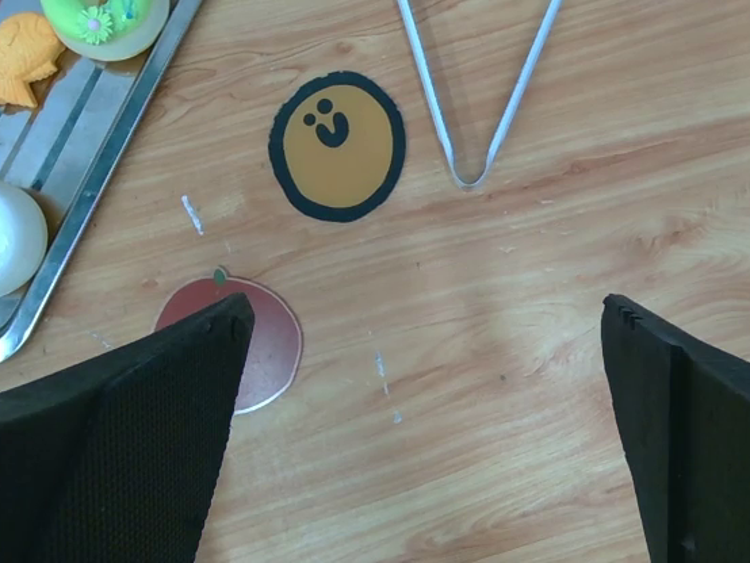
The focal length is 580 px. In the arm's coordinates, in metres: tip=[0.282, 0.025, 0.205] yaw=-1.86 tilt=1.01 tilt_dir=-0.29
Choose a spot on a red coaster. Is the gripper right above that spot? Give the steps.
Red coaster: at (275, 343)
Going straight down, the gripper lands at: (442, 314)
Error right in the picture: about -0.097 m
Error up in the picture: about -0.016 m
Picture right, in the arm's axes = (cos(yaw), sin(yaw)) = (cos(-1.86), sin(-1.86)) = (-0.285, -0.958)
Picture up, in the arm's axes = (-sin(yaw), cos(yaw)) = (0.958, -0.285)
Move = error right * picture right + error up * picture up = -0.097 * (-0.285, -0.958) + (-0.016) * (0.958, -0.285) = (0.012, 0.097) m
Goal = tip + move = (0.282, 0.025) + (0.012, 0.097) = (0.294, 0.122) m
Distance to move = sqrt(0.012^2 + 0.097^2) = 0.098 m
Lined up (within 0.02 m)? 0.098 >= 0.02, so no
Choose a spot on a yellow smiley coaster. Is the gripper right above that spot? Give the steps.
Yellow smiley coaster: at (339, 140)
Going straight down, the gripper lands at: (442, 314)
Error right in the picture: about -0.063 m
Error up in the picture: about 0.104 m
Picture right, in the arm's axes = (cos(yaw), sin(yaw)) = (cos(-1.86), sin(-1.86)) = (-0.285, -0.958)
Picture up, in the arm's axes = (-sin(yaw), cos(yaw)) = (0.958, -0.285)
Move = error right * picture right + error up * picture up = -0.063 * (-0.285, -0.958) + 0.104 * (0.958, -0.285) = (0.118, 0.031) m
Goal = tip + move = (0.282, 0.025) + (0.118, 0.031) = (0.400, 0.056) m
Distance to move = sqrt(0.118^2 + 0.031^2) = 0.122 m
Lined up (within 0.02 m)? 0.122 >= 0.02, so no
